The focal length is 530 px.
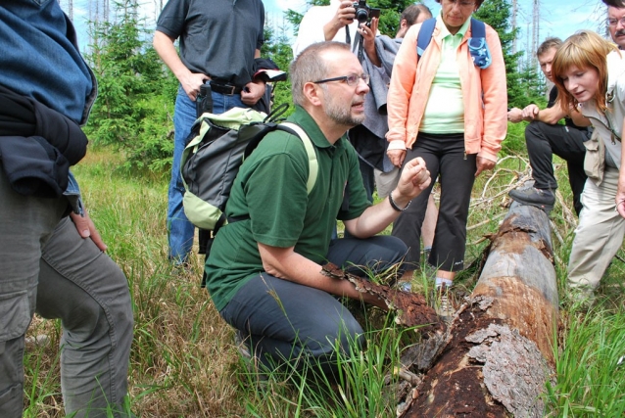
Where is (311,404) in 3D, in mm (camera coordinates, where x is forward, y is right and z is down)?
(2223, -6, 815)

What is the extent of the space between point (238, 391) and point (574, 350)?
1522mm

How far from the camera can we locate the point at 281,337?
253cm

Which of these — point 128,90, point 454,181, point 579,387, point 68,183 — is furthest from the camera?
point 128,90

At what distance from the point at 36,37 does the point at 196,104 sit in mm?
2134

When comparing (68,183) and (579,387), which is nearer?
(68,183)

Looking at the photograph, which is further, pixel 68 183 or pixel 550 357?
pixel 550 357

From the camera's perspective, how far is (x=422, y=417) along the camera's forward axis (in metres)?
1.85

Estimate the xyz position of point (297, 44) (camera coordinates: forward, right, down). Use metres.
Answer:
(4.12, -0.12, -1.27)

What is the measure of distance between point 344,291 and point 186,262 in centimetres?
144

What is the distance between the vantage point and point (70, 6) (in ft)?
137

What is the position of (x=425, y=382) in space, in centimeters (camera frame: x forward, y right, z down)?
(209, 44, 68)

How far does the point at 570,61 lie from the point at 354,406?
2.59 meters

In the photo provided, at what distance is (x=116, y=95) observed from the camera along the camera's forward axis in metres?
9.63

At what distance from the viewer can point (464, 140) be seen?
3.67 metres

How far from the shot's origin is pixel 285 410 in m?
2.32

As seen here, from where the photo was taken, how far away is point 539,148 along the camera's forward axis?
16.9ft

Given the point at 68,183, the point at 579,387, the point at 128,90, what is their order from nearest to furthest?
the point at 68,183
the point at 579,387
the point at 128,90

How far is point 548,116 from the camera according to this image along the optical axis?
16.7ft

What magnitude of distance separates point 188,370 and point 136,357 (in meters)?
0.44

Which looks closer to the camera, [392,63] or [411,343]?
[411,343]

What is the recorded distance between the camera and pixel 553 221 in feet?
19.0

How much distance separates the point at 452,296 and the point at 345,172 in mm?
1106
